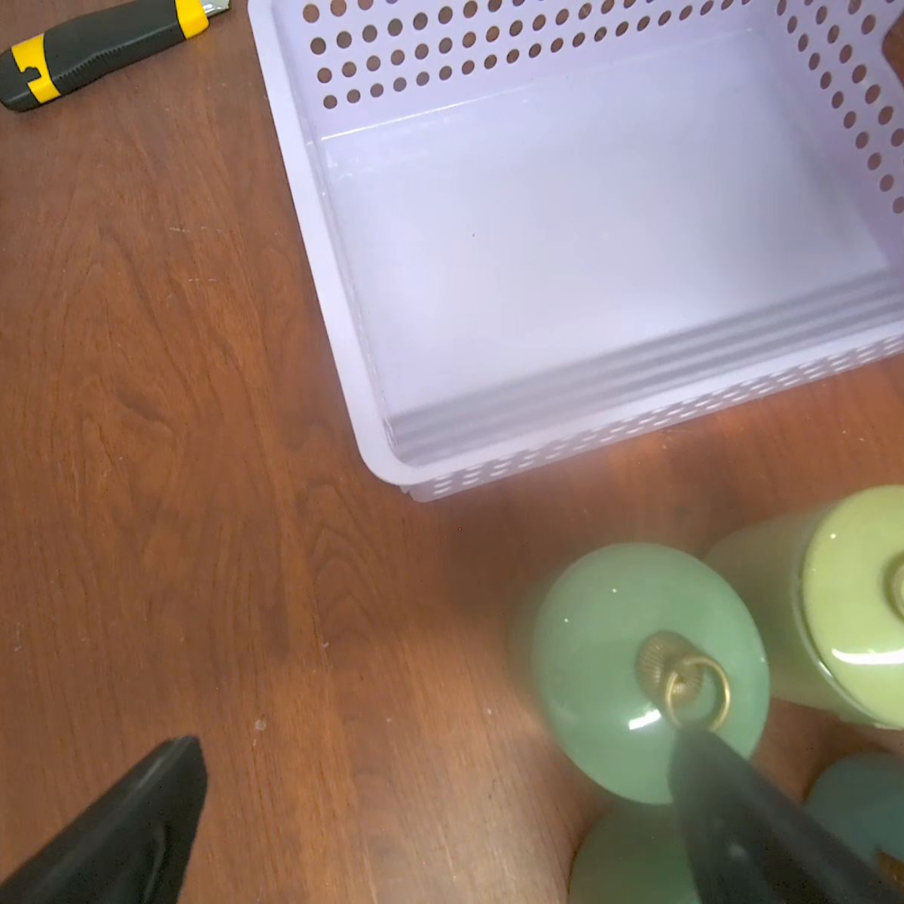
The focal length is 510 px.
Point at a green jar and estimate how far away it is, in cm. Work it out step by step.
Pixel: (641, 607)
Endpoints: (548, 725), (745, 609)
Size in the image = √((745 - 548)² + (725 - 609)²) = 229 px
Physical size ≈ 7.7 cm
Distance = focal length × physical size / size in the image = 510 × 7.7 / 229 = 17.1 cm
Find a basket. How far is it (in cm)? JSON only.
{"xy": [636, 212], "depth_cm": 31.2}
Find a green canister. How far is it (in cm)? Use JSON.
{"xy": [882, 585], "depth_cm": 16.9}
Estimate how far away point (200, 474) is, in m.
0.274
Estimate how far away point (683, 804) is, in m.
0.093
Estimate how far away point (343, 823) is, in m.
0.234
